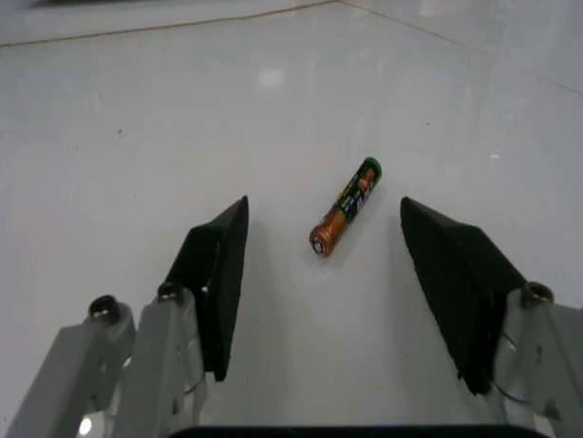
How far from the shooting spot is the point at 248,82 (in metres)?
0.183

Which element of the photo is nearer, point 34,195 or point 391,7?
point 34,195

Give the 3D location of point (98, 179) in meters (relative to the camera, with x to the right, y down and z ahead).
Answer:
(-0.091, -0.014, 0.146)

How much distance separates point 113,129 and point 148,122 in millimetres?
19

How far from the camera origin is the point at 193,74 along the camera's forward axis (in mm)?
193

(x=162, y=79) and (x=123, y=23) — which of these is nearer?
(x=162, y=79)

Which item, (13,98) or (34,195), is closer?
(34,195)

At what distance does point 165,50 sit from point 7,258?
5.49 inches

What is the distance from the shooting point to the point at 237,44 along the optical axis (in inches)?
8.34

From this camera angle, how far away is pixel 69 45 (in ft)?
0.767

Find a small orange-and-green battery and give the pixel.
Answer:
(345, 206)

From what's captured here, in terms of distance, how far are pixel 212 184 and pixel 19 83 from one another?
0.553ft

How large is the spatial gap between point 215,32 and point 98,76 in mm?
82

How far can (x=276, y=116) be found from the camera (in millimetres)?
165

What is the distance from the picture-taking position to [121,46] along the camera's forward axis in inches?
8.83

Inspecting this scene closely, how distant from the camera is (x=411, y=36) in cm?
20.1

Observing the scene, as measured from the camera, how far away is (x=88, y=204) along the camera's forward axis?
13.7 cm

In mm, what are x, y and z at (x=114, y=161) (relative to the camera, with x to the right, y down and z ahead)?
(-87, -21, 152)
